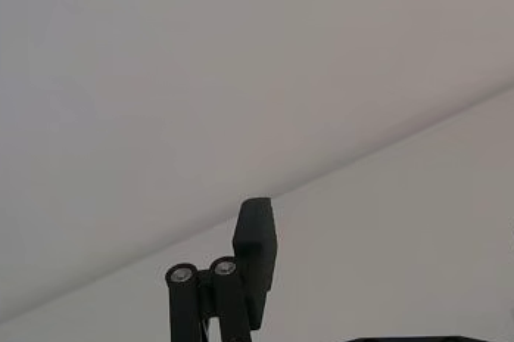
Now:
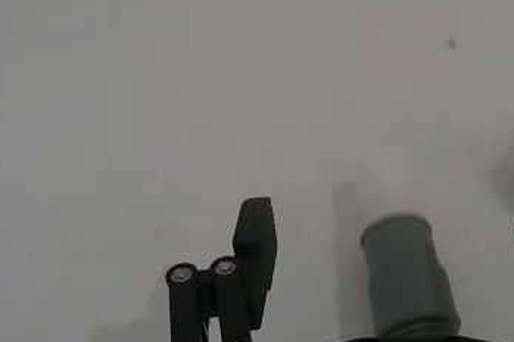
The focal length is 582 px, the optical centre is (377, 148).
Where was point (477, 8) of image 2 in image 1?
out of view
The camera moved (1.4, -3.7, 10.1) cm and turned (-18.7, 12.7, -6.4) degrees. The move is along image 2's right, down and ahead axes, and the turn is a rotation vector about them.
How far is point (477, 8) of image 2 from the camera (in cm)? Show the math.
Match in image 1: out of view, so can't triangulate
Depth ≈ 34.4 cm
